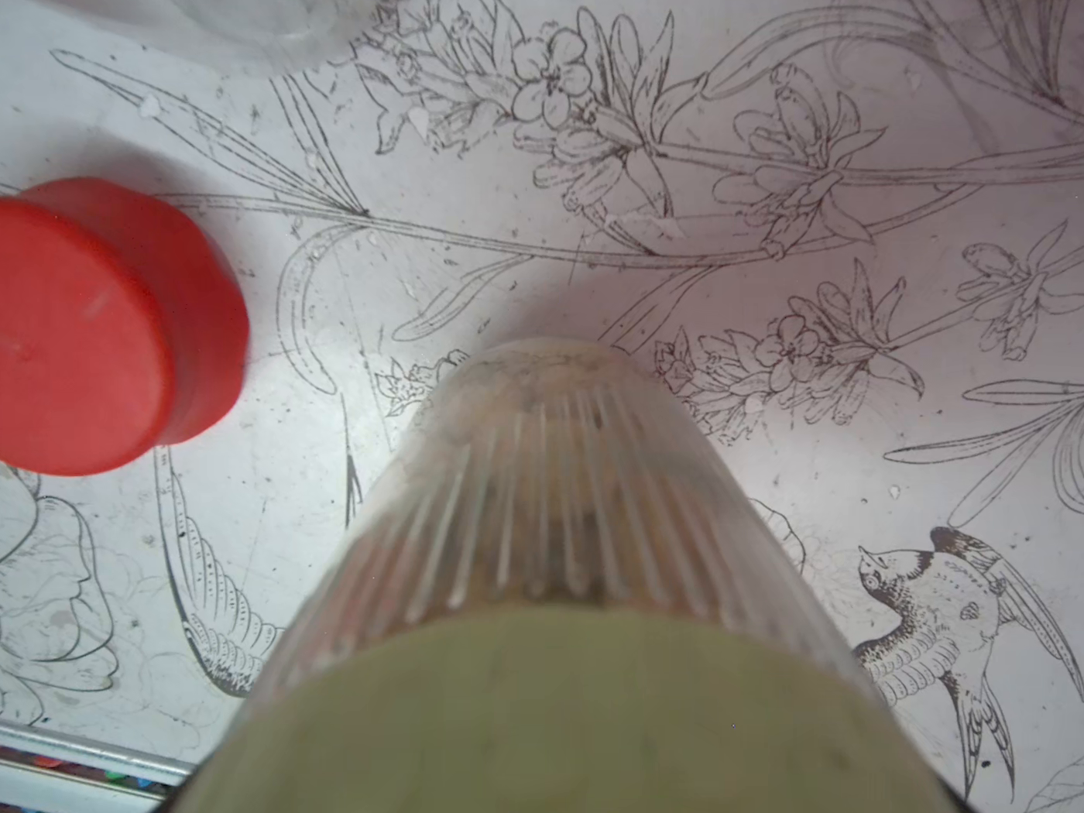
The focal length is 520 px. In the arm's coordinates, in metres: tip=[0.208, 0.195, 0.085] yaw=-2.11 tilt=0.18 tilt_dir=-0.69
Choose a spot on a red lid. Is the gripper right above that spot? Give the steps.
Red lid: at (71, 329)
Going straight down, the gripper lands at: (553, 478)
Error right in the image ≈ -0.115 m
Error up in the image ≈ 0.051 m
Image right, in the arm's axes = (cos(yaw), sin(yaw)) = (cos(-2.11), sin(-2.11)) = (-0.513, -0.858)
Image up, in the arm's axes = (-sin(yaw), cos(yaw)) = (0.858, -0.513)
Move = error right × image right + error up × image up = -0.115 × (-0.513, -0.858) + 0.051 × (0.858, -0.513) = (0.103, 0.073) m
New position = tip + move = (0.208, 0.195) + (0.103, 0.073) = (0.311, 0.268) m
Length of the move = √(0.103² + 0.073²) = 0.126 m
Lined up (within 0.02 m)? 0.126 ≥ 0.02, so no
